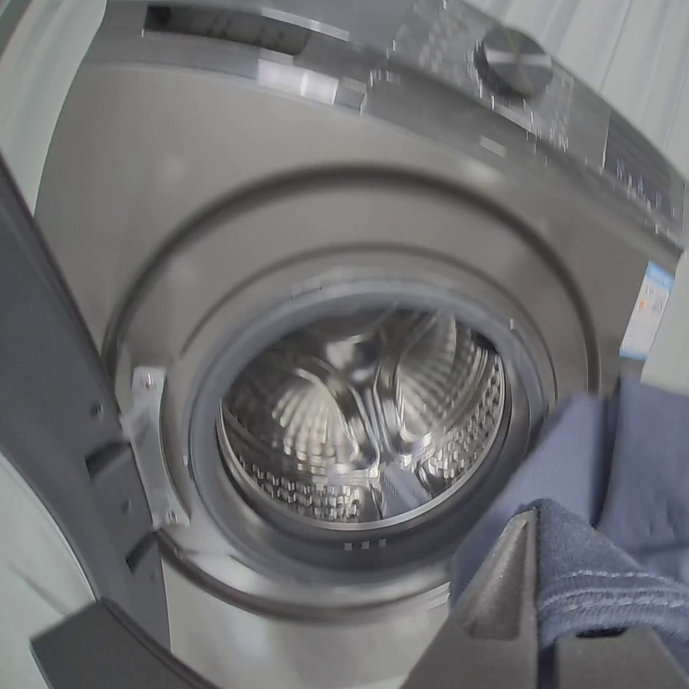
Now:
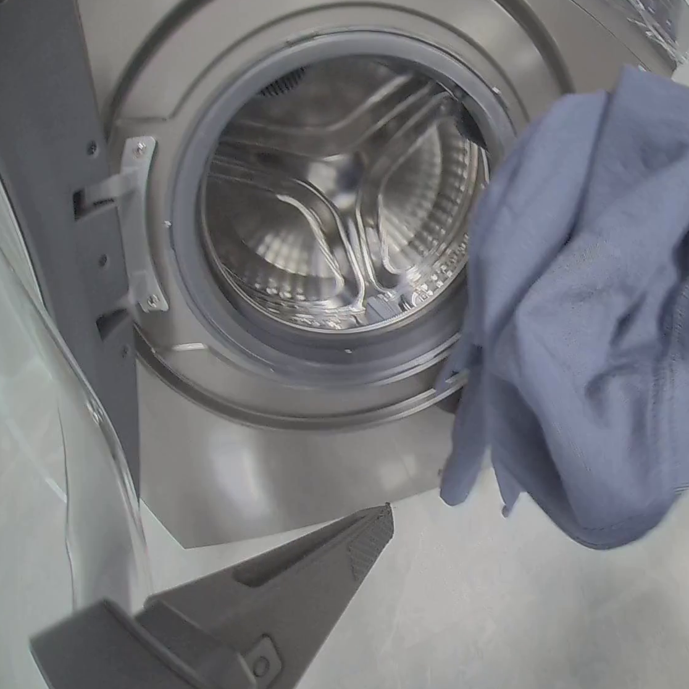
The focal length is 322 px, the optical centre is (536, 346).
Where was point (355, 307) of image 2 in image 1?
[371, 472]
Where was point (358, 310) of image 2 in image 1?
[374, 475]
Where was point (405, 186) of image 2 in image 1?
[421, 350]
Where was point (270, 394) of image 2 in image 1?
[290, 595]
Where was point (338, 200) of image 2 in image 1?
[355, 375]
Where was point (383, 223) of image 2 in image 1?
[400, 390]
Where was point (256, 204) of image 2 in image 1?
[275, 372]
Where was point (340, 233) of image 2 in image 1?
[357, 405]
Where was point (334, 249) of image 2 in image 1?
[350, 419]
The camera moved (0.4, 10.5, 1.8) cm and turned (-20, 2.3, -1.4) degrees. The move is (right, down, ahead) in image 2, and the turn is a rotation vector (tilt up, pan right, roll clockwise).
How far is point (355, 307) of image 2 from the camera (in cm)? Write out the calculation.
In image 1: (371, 472)
Lens distortion: too large to triangulate
Estimated depth ≈ 54.2 cm
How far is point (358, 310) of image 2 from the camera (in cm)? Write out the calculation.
In image 1: (374, 475)
Lens distortion: too large to triangulate
Estimated depth ≈ 54.5 cm
